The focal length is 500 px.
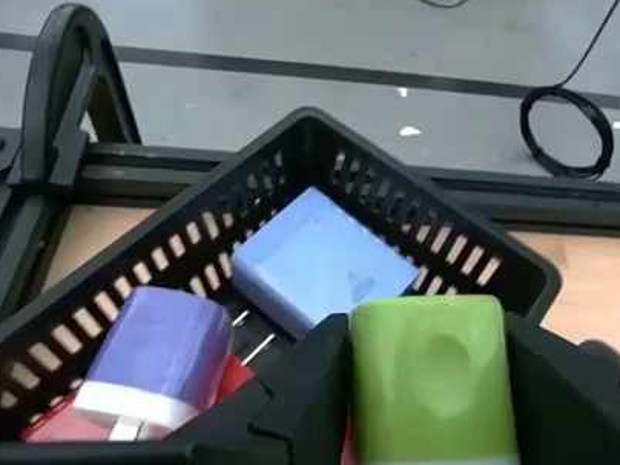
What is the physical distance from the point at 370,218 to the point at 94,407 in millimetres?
109

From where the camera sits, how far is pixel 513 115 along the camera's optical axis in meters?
1.495

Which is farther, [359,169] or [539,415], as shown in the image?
[359,169]

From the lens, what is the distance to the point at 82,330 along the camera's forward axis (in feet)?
0.503

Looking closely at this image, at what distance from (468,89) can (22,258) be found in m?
1.564

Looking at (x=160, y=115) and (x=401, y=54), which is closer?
(x=160, y=115)

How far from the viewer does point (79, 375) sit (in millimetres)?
159

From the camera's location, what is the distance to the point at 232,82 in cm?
153.3

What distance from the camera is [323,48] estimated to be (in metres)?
1.638

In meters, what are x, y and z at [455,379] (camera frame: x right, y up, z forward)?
(0.024, -0.025, 0.081)

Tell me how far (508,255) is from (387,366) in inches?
3.61

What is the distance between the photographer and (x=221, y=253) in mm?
185

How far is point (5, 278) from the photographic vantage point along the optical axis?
0.599ft

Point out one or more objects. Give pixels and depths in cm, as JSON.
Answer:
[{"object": "green-and-white block", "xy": [430, 395], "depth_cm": 8.1}]

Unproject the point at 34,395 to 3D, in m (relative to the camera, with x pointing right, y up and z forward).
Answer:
(-0.077, -0.046, 0.149)

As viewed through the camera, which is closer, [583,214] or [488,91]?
[583,214]

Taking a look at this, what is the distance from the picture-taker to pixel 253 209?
0.187 meters

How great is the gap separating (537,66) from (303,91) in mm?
826
